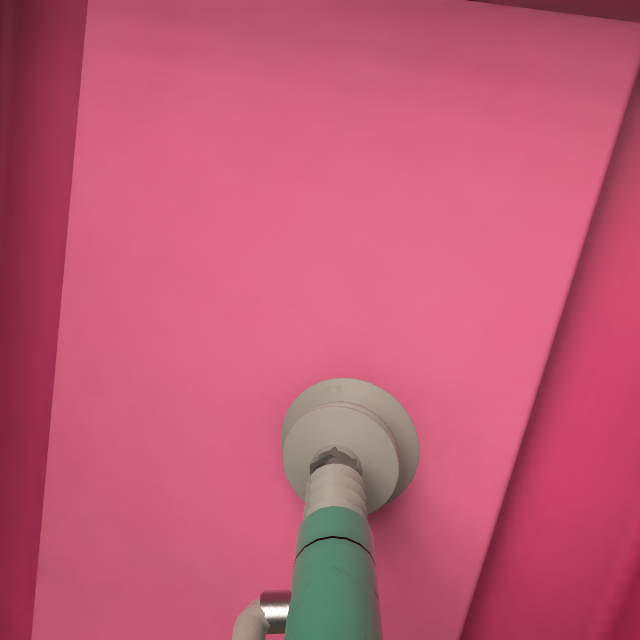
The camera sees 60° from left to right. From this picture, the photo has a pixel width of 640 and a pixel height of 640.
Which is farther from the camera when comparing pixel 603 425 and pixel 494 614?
pixel 494 614

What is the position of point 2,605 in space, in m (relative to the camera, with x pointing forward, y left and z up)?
(0.243, 0.140, -0.126)

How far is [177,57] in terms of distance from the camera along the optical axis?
0.17 m

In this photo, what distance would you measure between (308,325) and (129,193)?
72 mm

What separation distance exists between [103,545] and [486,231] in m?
0.18

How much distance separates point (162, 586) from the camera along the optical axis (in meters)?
0.20

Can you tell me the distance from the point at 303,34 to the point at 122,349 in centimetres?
11.6

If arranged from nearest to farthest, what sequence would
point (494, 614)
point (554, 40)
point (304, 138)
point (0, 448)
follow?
point (554, 40) → point (304, 138) → point (494, 614) → point (0, 448)

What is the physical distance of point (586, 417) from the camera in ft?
0.55

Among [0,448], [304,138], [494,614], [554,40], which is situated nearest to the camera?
[554,40]

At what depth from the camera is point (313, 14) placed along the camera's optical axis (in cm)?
15.4

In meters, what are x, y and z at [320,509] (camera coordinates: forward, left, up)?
(0.126, 0.000, -0.043)

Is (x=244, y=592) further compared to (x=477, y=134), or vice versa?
(x=244, y=592)

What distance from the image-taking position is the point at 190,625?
0.673ft

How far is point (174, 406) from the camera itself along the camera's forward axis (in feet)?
0.62

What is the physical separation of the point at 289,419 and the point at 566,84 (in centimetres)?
12.4

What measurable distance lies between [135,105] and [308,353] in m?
0.10

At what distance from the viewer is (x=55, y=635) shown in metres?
0.22

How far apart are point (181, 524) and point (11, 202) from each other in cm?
13.3

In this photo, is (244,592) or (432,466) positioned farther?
(244,592)

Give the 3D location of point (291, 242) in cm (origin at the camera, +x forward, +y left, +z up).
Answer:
(16.8, 0.9, 2.4)

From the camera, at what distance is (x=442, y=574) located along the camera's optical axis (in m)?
0.18

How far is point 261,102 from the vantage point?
163 millimetres
